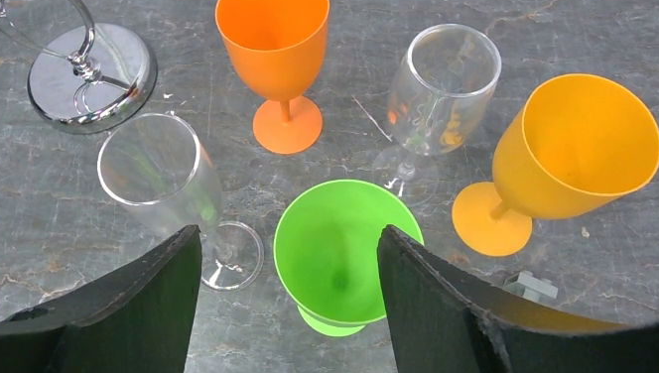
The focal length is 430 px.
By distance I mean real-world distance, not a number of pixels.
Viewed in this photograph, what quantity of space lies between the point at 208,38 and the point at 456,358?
504 millimetres

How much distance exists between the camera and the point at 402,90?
0.291 m

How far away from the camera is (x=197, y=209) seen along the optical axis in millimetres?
235

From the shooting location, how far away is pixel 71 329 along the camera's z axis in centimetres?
6.0

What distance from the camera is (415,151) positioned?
1.077ft

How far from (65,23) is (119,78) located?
0.146m

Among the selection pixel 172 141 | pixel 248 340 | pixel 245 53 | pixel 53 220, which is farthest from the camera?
pixel 53 220

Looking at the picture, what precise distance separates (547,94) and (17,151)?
0.511m

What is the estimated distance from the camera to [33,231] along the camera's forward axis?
40.9cm

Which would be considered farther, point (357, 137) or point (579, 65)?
point (579, 65)

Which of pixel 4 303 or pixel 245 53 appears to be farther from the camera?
pixel 4 303

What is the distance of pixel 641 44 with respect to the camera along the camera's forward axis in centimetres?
50.9

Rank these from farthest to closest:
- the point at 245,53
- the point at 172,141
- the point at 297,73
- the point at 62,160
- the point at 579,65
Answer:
the point at 579,65 > the point at 62,160 > the point at 297,73 > the point at 245,53 > the point at 172,141

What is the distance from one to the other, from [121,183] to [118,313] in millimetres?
163

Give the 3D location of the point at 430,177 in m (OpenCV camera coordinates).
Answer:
(0.100, -0.009, 0.440)

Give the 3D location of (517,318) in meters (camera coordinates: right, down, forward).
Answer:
(0.031, 0.022, 0.073)

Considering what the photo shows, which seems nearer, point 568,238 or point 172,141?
point 172,141

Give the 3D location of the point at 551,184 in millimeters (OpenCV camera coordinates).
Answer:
(132, -1, 267)

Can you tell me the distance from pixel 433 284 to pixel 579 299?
0.370m

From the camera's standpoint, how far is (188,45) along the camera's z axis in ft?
1.647

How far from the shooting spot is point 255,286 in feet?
1.291

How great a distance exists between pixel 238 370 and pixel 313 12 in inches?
12.04

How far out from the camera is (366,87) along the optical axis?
0.481m
